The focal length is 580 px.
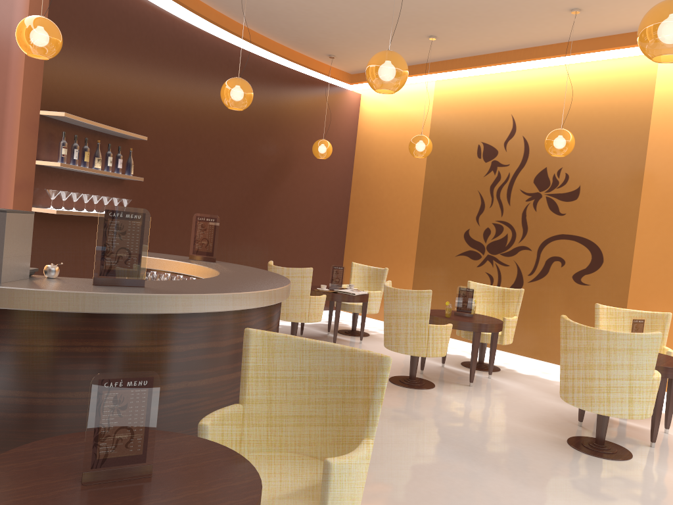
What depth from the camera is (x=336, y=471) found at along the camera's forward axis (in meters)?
2.13

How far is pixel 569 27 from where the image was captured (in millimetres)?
6480

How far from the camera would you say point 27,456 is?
1899 mm

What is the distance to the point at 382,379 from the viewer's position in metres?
2.40

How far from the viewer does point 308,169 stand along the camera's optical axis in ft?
30.2

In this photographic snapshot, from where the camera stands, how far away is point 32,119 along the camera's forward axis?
5218mm

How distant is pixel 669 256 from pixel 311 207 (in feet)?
16.6

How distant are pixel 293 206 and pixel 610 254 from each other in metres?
4.52

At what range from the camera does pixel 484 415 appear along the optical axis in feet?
16.9

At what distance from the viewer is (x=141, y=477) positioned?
6.01 feet

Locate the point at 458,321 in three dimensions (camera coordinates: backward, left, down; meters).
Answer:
(-6.12, -1.28, 0.73)

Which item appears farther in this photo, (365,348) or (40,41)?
(365,348)

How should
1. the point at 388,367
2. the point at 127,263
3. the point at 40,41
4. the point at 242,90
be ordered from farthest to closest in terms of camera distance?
the point at 242,90 → the point at 40,41 → the point at 127,263 → the point at 388,367

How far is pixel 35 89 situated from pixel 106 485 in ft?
14.9

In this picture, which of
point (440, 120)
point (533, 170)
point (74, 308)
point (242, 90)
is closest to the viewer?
point (74, 308)

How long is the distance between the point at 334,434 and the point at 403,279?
652 centimetres

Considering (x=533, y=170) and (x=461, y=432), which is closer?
(x=461, y=432)

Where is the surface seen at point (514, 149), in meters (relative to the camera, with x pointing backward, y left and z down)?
(-7.84, -2.39, -1.38)

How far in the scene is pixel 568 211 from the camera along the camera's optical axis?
287 inches

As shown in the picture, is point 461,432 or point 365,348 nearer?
point 461,432

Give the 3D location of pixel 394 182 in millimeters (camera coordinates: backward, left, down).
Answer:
(-9279, -926, -1114)

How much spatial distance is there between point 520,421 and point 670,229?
305 centimetres

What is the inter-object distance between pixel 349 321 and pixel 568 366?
5.27 m
